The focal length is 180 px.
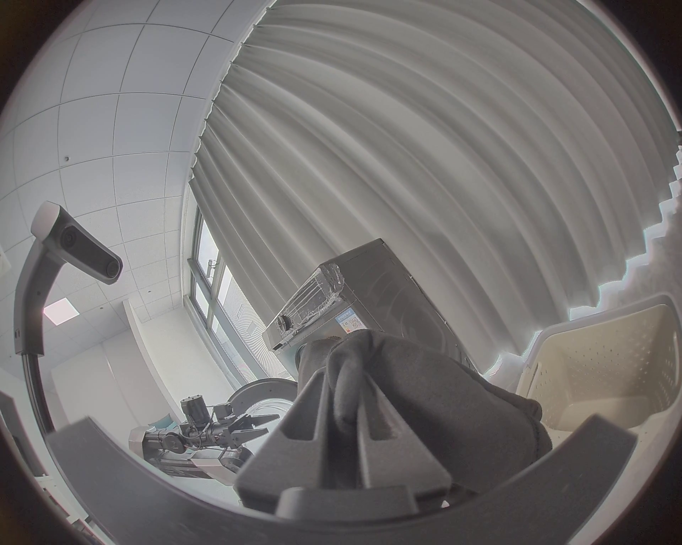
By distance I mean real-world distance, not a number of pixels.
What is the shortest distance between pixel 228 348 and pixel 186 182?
2924mm

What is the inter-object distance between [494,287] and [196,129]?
2677 millimetres

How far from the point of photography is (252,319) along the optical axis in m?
2.292

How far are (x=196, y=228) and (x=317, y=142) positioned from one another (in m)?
2.545

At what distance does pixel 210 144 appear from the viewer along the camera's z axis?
4.289ft

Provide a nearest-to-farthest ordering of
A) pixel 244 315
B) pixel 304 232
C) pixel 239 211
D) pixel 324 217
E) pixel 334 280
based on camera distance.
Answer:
pixel 334 280 < pixel 324 217 < pixel 304 232 < pixel 239 211 < pixel 244 315

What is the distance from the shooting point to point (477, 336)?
0.688 meters

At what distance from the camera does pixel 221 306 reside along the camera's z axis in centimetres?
266.2

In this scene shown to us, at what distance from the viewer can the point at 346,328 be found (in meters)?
0.468

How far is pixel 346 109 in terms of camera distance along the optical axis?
698 mm

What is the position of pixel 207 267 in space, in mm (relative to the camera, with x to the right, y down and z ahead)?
(-1897, -64, 2263)

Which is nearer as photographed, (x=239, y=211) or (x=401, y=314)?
(x=401, y=314)

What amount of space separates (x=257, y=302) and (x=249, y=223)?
2.020 ft

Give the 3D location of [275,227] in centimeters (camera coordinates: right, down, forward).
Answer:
(-43.1, -29.1, 115.5)

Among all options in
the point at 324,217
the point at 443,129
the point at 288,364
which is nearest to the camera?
the point at 443,129

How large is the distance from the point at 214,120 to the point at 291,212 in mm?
1394

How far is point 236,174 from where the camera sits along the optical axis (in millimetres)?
1216

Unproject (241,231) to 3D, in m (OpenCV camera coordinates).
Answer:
(-0.761, -0.309, 1.276)

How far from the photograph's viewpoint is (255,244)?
1.250 metres

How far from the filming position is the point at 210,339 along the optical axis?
3122mm

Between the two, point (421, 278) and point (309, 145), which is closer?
point (421, 278)

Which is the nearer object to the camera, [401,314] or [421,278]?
[401,314]

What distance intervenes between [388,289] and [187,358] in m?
4.116
